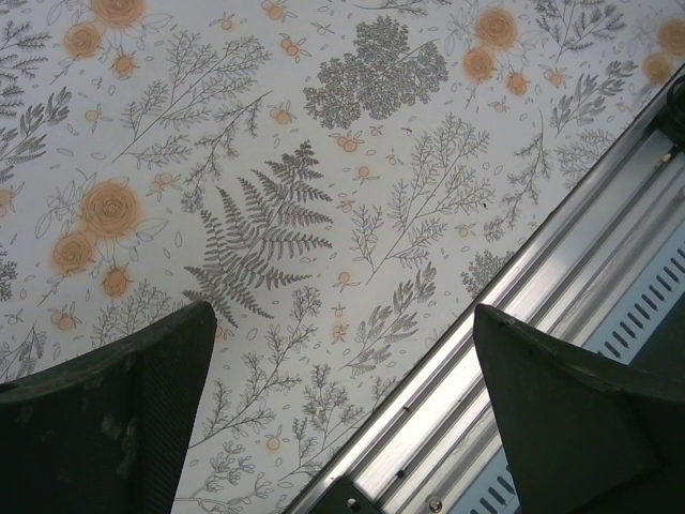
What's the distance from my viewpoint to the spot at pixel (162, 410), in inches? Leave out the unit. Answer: 4.1
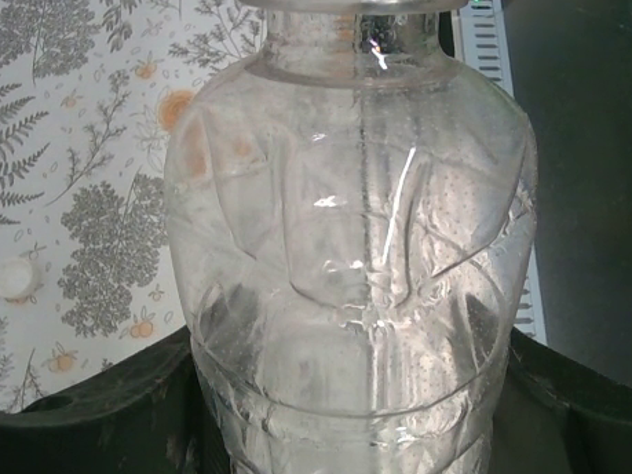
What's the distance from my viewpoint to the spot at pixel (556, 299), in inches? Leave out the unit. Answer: 15.7
